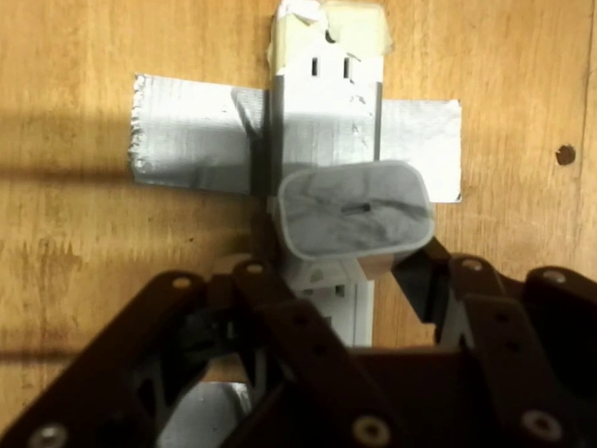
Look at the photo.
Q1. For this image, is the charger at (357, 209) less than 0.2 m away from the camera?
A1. Yes

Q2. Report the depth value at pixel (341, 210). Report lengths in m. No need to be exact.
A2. 0.14 m

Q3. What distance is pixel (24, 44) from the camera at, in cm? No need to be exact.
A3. 19 cm

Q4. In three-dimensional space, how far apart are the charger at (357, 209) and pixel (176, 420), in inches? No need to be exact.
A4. 5 in

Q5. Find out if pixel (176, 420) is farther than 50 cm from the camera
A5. No

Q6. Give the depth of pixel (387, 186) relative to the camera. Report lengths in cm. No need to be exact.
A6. 14 cm

